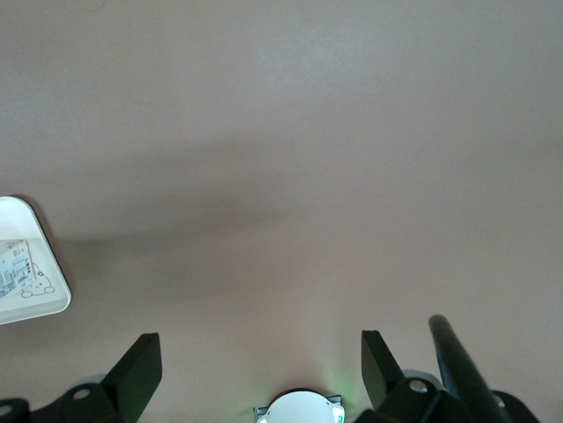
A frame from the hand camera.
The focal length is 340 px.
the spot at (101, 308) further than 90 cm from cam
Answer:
no
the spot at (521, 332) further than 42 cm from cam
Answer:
yes
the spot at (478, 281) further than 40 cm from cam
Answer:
yes
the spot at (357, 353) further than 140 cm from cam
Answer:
no
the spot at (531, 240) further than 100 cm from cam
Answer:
no
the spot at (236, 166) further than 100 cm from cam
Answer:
no
